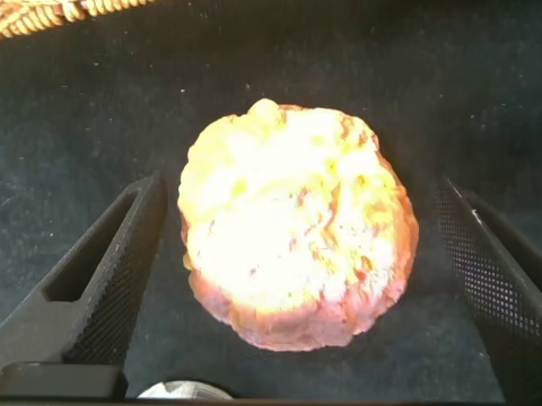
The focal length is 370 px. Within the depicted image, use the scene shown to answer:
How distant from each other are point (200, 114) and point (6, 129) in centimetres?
7.2

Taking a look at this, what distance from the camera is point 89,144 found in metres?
0.135

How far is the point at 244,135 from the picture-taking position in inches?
3.93

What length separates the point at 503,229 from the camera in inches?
3.84

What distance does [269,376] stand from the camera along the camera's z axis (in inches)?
6.38

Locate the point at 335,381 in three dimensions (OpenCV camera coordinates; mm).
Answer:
(29, 80, 163)

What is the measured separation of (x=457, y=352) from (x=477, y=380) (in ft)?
0.061

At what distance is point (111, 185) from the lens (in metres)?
0.139

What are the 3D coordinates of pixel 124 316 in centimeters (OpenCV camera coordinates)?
(-3.7, 2.9, 9.3)

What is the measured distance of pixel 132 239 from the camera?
0.099 metres

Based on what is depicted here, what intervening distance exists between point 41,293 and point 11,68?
0.299 feet

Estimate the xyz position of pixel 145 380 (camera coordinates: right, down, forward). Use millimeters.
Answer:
(-57, 80, 164)

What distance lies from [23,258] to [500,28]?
197mm

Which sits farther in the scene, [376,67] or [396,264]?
[376,67]

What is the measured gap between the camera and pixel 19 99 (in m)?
0.130

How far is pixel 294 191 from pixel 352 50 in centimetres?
6.5

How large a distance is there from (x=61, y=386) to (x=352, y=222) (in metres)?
0.067

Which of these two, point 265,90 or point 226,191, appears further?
point 265,90

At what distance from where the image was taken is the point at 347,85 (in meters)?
0.127

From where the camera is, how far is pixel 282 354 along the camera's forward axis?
0.158m

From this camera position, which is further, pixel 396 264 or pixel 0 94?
pixel 0 94
